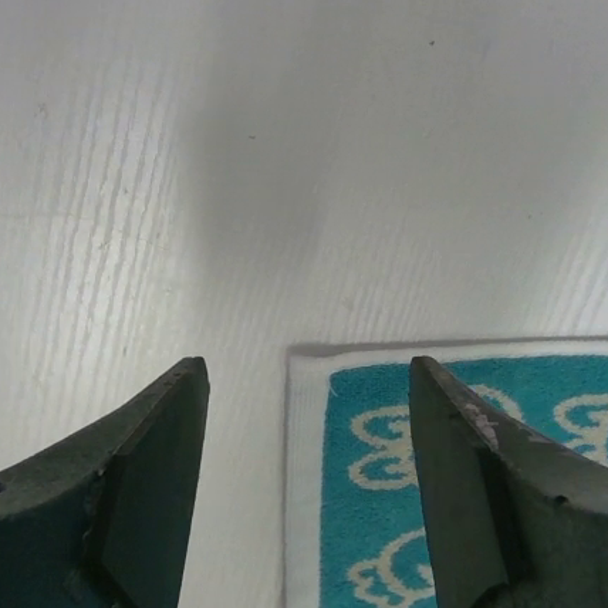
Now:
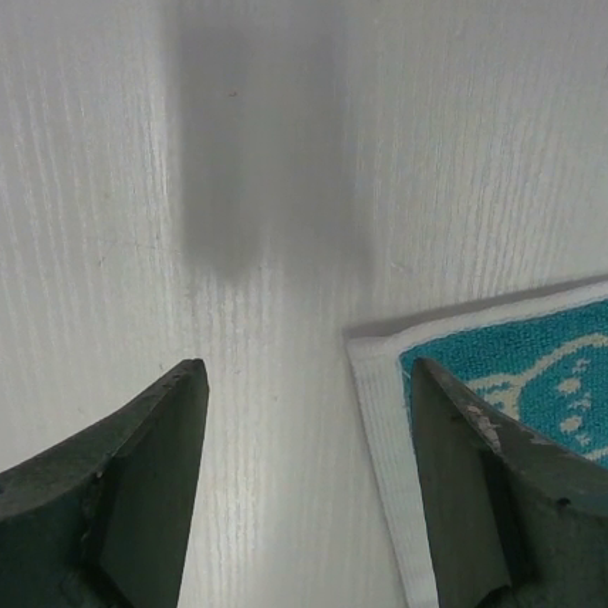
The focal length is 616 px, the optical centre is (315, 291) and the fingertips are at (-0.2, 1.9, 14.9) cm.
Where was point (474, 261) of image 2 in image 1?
[402, 309]
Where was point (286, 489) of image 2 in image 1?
[203, 488]
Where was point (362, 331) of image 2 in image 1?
[303, 350]
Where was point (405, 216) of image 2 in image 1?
[358, 261]
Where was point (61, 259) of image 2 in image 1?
[70, 236]
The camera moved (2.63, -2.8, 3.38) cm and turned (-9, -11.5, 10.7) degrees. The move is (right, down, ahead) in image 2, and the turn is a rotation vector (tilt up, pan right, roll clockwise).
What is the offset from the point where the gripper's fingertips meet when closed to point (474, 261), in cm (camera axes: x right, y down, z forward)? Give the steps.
Same point in image 1: (402, 309)
Lens distortion: small
Without the rotation = (402, 309) rotated by (9, 11.5, -10.7) degrees = (527, 181)
Parallax in y = 181 − 261 = -80 px
Pixels from centre = 181 − 291 = -110 px
Depth = (focal length × move down − pixels from centre × move ahead) / parallax = (616 × (-2.8) − (-110) × 3.38) / (-80) = (-1724.8 − (-371.8)) / (-80) = -1353 / (-80) = 16.9 cm
Right of the camera = (x − centre x) × depth / focal length = (474 − 315) × 16.9 / 616 = 4.4 cm
Down from the camera = (y − centre y) × depth / focal length = (261 − 291) × 16.9 / 616 = -0.8 cm
Offset = (right, down, depth) − fingertips = (4.4, -0.8, 16.9) − (-0.2, 1.9, 14.9) = (4.6, -2.7, 2.0) cm
Between the fingers? no
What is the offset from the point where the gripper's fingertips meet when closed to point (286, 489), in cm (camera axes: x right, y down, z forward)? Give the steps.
Same point in image 1: (203, 488)
Lens distortion: small
Without the rotation = (203, 488) rotated by (9, 11.5, -10.7) degrees = (357, 389)
Parallax in y = 389 − 489 = -100 px
Pixels from centre = 389 − 291 = 98 px
Depth = (focal length × move down − pixels from centre × move ahead) / parallax = (616 × (-2.8) − 98 × 3.38) / (-100) = (-1724.8 − 331.24) / (-100) = -2056.04 / (-100) = 20.6 cm
Right of the camera = (x − centre x) × depth / focal length = (286 − 315) × 20.6 / 616 = -1.0 cm
Down from the camera = (y − centre y) × depth / focal length = (489 − 291) × 20.6 / 616 = 6.6 cm
Offset = (right, down, depth) − fingertips = (-1.0, 6.6, 20.6) − (-0.2, 1.9, 14.9) = (-0.8, 4.7, 5.7) cm
Between the fingers? no
